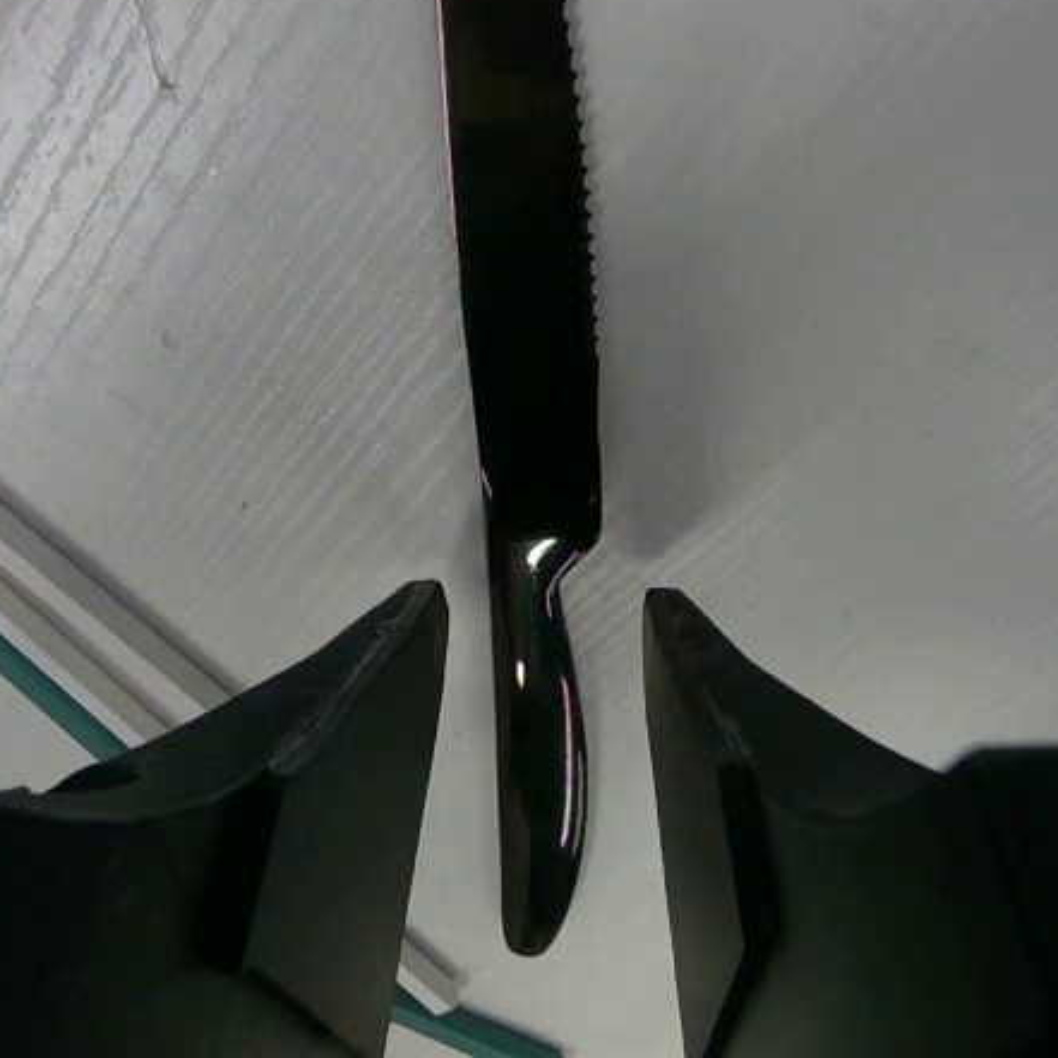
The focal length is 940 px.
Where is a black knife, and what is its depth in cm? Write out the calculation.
Pixel: (526, 267)
Endpoints: (475, 432), (595, 423)
Size in the image = sqrt((595 - 475)**2 + (432 - 423)**2) = 120 px
True size ~ 1.8 cm
Distance = focal length * true size / size in the image = 940 * 1.8 / 120 = 14.1 cm
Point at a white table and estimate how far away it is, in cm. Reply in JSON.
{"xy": [1023, 267], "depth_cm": 13.6}
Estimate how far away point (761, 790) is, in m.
0.069
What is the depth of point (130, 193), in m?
0.125
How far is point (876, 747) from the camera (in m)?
0.083
